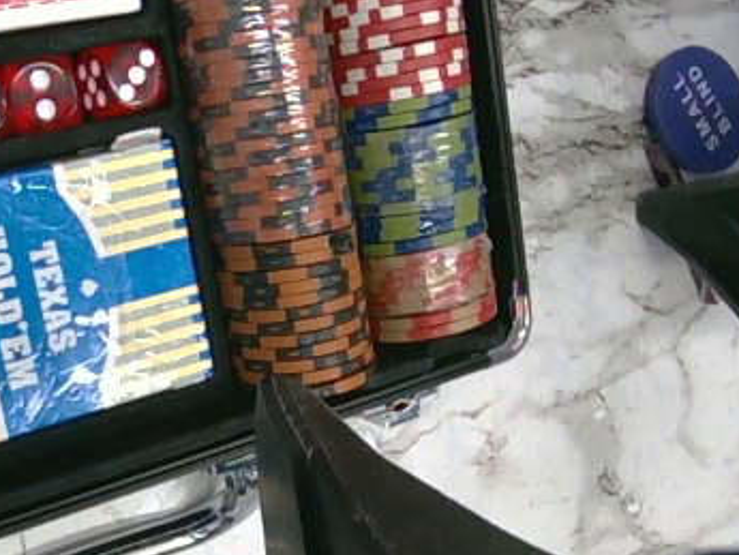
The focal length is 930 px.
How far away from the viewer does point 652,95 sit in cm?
36.4

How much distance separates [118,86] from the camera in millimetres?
226

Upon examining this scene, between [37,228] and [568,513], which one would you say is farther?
[568,513]

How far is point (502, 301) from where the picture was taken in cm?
29.4

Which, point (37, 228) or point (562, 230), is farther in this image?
point (562, 230)

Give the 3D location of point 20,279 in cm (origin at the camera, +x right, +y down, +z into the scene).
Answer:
(-8.5, 0.1, 21.5)

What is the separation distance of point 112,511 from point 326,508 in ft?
0.624

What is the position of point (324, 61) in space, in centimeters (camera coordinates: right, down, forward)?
(-1.2, -5.5, 24.1)

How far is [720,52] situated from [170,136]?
0.242 m

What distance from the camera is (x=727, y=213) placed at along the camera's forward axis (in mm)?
336

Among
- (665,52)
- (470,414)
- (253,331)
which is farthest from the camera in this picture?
(665,52)

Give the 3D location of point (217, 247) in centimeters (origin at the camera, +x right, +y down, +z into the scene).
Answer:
(-4.1, -0.8, 24.4)

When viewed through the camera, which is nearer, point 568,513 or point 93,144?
point 93,144

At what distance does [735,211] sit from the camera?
0.333 m

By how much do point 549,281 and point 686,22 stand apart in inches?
4.42

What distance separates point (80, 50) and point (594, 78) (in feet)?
0.651

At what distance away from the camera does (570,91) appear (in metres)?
0.348

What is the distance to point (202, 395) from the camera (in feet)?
0.810

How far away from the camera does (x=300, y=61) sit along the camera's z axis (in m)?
0.232

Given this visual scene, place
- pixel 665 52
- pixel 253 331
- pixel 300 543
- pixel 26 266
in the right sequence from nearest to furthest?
pixel 300 543, pixel 26 266, pixel 253 331, pixel 665 52

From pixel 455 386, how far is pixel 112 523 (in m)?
0.129

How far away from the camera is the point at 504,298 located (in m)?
0.294

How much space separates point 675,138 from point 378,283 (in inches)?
6.08
